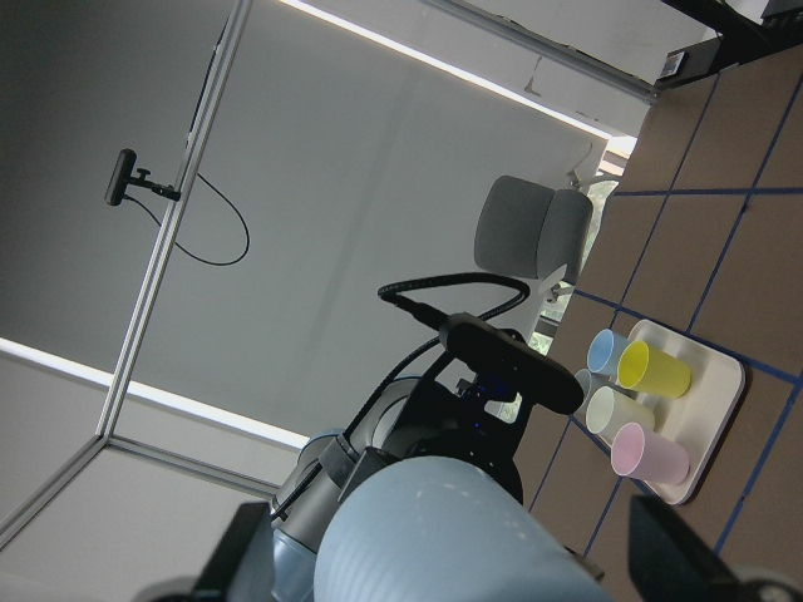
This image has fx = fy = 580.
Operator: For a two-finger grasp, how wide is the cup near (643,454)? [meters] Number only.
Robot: 0.065
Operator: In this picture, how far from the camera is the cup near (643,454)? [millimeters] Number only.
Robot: 783
